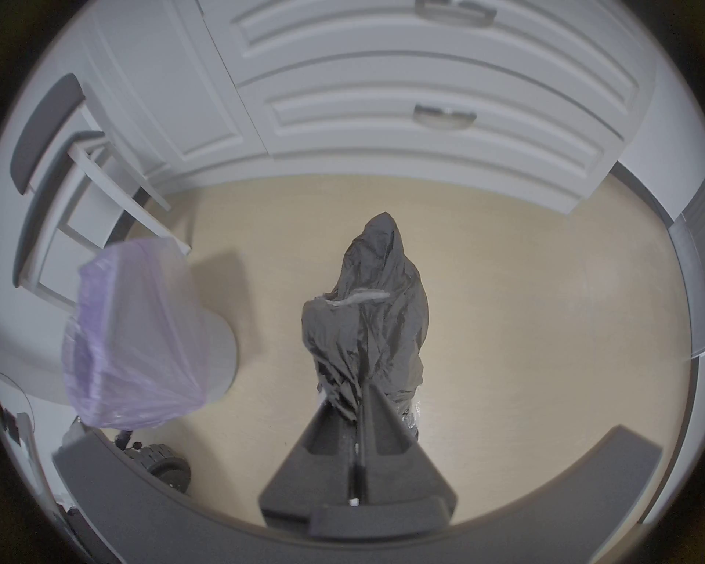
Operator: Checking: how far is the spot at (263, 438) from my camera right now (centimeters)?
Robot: It's about 24.4 centimeters away.
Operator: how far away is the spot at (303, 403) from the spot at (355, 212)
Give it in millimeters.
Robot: Roughly 370 millimeters.
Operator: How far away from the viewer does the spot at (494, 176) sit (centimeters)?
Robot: 32.2 centimeters, roughly.
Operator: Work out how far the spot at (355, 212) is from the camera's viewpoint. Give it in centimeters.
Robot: Maybe 39.0 centimeters.
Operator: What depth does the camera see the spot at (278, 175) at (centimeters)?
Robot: That's 48.2 centimeters.
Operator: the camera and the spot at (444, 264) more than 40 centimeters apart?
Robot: No
